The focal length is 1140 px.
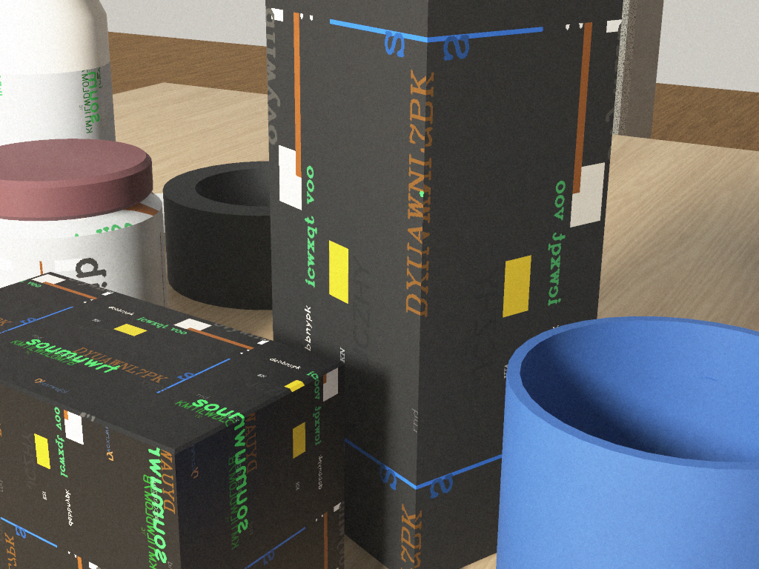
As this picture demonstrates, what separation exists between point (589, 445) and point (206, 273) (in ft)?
1.158

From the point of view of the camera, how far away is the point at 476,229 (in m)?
0.313

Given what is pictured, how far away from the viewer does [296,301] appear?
14.27 inches

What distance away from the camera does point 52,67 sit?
47.4cm

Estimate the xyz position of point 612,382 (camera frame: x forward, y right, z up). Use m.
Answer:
(0.296, 0.061, -0.026)

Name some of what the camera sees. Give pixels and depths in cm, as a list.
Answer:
- mug (642, 407): 29.9 cm

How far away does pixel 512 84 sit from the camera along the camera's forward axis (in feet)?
1.001

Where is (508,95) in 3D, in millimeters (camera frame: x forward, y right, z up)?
(305, 35, 51)

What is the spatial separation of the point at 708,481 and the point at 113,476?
0.456 ft

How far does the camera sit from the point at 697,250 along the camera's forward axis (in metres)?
0.651

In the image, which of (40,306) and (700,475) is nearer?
(700,475)

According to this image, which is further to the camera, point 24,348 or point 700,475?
point 24,348

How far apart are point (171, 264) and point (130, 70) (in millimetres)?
4711

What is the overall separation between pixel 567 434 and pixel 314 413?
0.088m

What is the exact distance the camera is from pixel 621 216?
2.337 ft

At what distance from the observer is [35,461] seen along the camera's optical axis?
292 millimetres

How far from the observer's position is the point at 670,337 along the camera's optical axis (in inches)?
11.50

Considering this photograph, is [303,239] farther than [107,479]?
Yes
